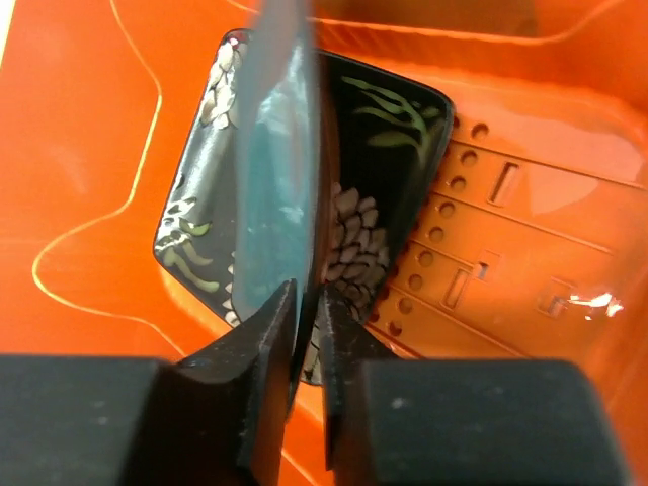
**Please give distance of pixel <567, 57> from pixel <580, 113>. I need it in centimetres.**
3.2cm.

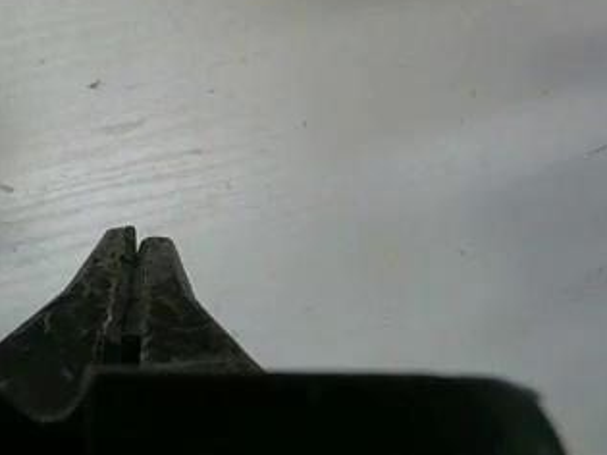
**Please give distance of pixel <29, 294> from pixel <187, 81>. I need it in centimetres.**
7.7cm.

